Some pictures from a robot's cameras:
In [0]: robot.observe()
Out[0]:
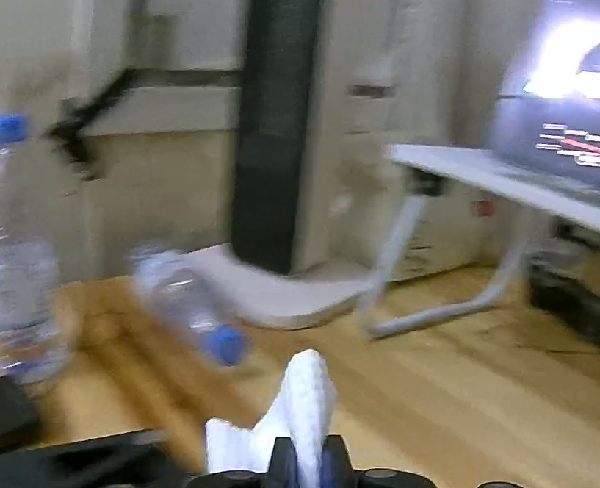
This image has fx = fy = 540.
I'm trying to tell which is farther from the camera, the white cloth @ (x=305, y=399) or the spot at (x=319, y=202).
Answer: spot at (x=319, y=202)
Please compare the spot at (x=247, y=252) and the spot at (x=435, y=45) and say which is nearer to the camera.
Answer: spot at (x=247, y=252)
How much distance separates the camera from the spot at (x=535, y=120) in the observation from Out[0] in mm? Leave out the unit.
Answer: 375
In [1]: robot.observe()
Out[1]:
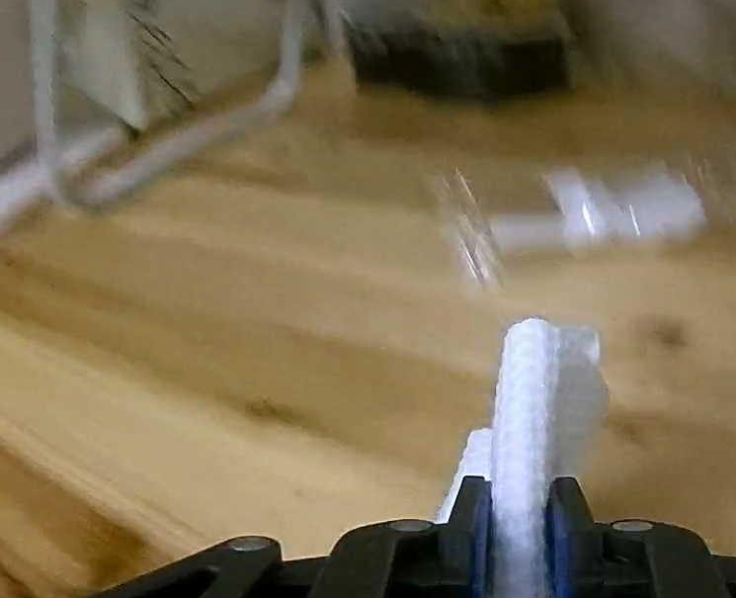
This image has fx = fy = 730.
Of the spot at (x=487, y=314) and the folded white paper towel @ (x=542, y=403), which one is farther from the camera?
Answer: spot at (x=487, y=314)
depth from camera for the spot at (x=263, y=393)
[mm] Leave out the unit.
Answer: 294
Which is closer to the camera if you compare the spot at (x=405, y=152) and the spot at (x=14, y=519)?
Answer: spot at (x=14, y=519)
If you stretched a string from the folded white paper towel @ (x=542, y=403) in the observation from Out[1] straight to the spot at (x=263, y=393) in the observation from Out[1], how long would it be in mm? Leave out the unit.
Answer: 177
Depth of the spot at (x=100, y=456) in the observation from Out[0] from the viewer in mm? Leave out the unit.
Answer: 170
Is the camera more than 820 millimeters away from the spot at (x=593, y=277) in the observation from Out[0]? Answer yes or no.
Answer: No
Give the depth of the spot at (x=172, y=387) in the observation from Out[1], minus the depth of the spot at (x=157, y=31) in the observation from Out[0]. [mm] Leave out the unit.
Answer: -339
